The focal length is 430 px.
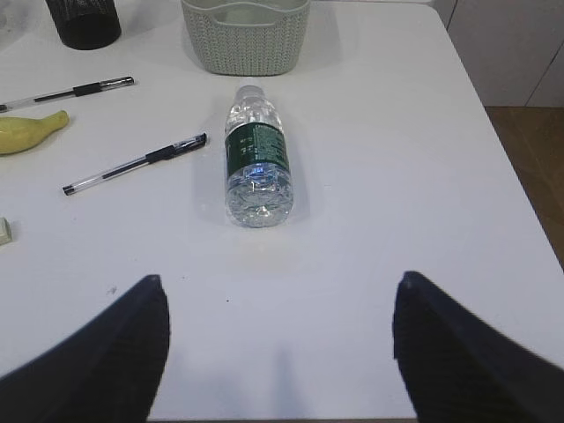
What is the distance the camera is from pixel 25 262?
37.1cm

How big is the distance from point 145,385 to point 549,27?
5.530ft

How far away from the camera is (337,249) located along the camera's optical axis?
0.387m

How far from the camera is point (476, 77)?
1559 mm

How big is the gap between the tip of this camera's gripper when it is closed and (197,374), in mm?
231

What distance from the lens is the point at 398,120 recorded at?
0.503 m

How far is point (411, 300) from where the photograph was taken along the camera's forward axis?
105 millimetres

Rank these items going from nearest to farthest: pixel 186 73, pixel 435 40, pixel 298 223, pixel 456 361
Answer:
pixel 456 361, pixel 298 223, pixel 186 73, pixel 435 40

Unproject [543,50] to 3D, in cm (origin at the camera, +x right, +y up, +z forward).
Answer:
(88.3, 48.9, 148.0)

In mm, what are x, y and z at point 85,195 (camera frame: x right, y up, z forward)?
(-190, -1, 418)

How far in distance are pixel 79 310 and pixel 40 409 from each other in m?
0.315

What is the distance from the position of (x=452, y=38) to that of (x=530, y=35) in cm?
26.3

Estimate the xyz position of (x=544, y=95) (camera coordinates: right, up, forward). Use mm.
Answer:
(990, 375, 1656)

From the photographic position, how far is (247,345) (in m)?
0.331

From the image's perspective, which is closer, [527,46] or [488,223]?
[488,223]

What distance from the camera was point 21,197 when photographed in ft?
1.356

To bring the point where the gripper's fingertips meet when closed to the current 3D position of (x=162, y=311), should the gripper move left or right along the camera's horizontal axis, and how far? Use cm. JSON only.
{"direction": "left", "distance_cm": 3.0}

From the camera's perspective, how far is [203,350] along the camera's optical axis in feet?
1.076

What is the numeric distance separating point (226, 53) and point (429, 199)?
0.938ft

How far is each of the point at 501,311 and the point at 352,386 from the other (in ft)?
0.458

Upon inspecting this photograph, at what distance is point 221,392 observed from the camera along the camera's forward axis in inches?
12.22

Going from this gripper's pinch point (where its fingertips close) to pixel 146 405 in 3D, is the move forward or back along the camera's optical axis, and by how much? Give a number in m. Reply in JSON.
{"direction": "back", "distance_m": 0.019}

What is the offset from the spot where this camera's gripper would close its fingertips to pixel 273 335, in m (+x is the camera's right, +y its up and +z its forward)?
(-0.006, -0.084, 0.216)

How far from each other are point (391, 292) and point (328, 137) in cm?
19.3

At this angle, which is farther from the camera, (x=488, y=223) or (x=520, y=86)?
(x=520, y=86)

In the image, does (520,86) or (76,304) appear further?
(520,86)

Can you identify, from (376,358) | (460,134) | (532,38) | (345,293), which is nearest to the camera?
(376,358)
